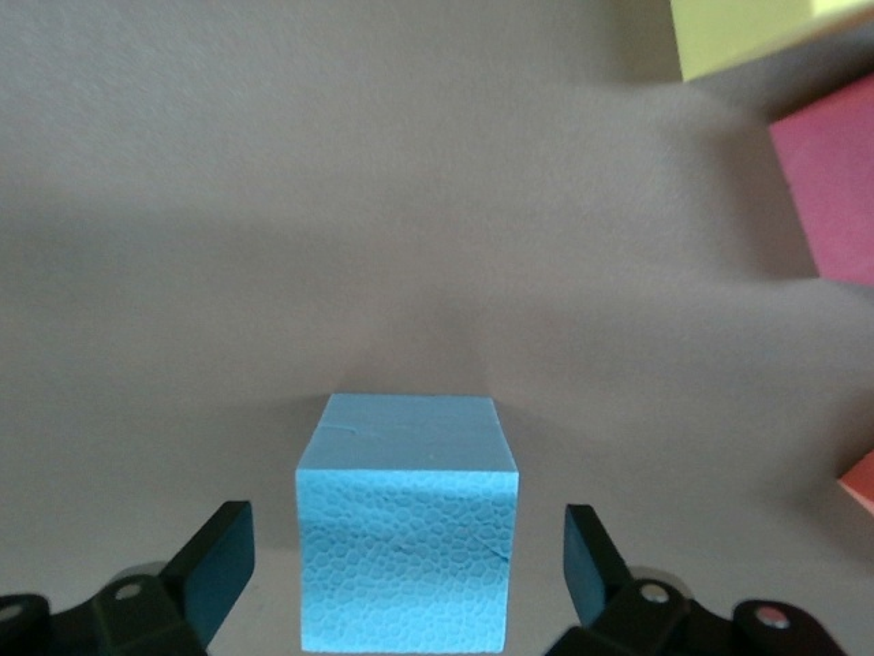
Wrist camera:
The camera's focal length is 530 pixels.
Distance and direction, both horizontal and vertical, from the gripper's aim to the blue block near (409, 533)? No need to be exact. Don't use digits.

right: two millimetres, up: twelve millimetres

